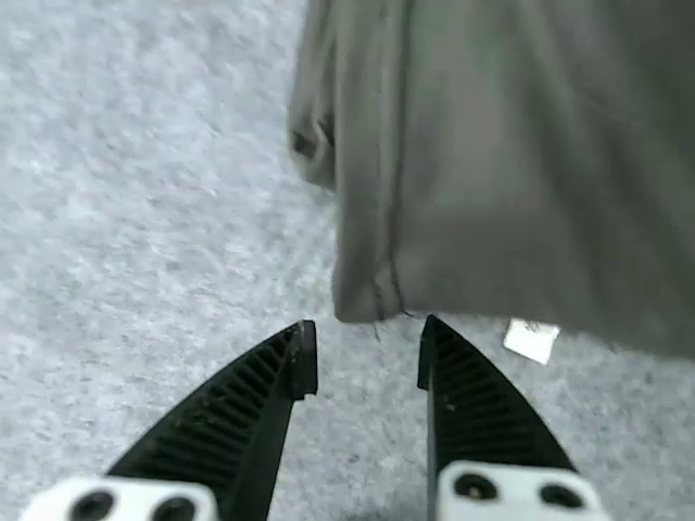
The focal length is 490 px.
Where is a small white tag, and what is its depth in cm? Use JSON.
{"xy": [530, 338], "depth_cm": 16.6}
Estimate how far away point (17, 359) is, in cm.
17.1
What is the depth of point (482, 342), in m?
0.167
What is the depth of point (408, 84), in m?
0.140
